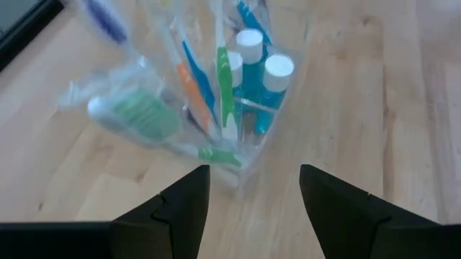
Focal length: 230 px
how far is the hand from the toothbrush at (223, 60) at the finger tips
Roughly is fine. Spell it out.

ninety-seven millimetres

